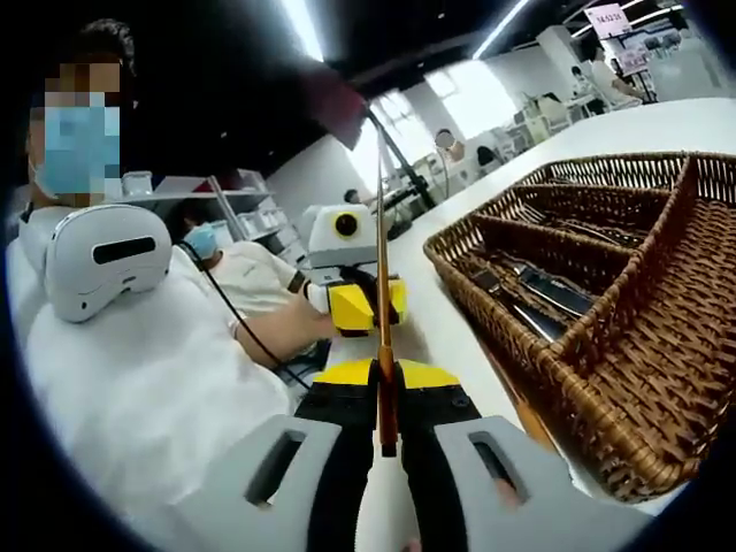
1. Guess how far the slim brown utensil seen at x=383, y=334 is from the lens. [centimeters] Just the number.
12.2
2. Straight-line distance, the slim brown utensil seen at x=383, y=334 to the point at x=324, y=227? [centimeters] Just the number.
15.1
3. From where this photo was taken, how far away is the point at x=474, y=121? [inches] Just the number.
128.8
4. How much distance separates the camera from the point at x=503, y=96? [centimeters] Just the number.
311.6
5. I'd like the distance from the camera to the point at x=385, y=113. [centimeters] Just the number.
337.0
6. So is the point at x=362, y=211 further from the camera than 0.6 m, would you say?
No
